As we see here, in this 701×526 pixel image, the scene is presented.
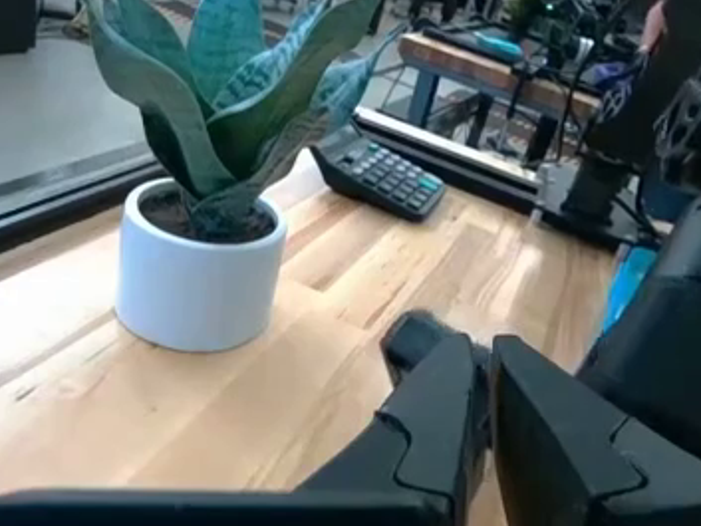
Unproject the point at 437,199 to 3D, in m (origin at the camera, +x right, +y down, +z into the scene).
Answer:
(0.098, -0.070, 0.706)

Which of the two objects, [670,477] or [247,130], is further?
[247,130]

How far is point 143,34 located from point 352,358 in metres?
0.235

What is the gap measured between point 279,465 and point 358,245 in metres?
0.276

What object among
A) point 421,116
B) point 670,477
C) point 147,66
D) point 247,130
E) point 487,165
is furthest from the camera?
point 421,116

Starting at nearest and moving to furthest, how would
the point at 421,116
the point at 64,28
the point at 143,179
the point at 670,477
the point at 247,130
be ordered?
1. the point at 670,477
2. the point at 247,130
3. the point at 143,179
4. the point at 421,116
5. the point at 64,28

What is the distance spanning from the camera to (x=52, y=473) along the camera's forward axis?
316 millimetres

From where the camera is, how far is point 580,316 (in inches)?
22.50

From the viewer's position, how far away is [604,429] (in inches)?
2.69

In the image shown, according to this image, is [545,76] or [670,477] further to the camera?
[545,76]

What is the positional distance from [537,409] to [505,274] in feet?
1.813

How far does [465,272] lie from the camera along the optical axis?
1.941 ft

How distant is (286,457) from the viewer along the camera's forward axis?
352mm

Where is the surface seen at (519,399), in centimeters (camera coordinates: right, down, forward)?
(2.2, 1.8, 8.1)

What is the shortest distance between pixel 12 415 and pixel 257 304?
0.142 m

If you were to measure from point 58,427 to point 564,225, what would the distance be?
0.578 meters

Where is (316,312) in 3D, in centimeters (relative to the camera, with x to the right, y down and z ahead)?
(-2.3, 3.6, 47.9)

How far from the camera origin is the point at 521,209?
30.35 inches

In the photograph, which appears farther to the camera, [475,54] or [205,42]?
[475,54]

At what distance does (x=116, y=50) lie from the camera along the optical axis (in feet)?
0.989

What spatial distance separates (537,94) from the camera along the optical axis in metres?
1.713

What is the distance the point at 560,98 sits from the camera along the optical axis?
168.4 centimetres

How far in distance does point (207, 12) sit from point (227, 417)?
0.244 m
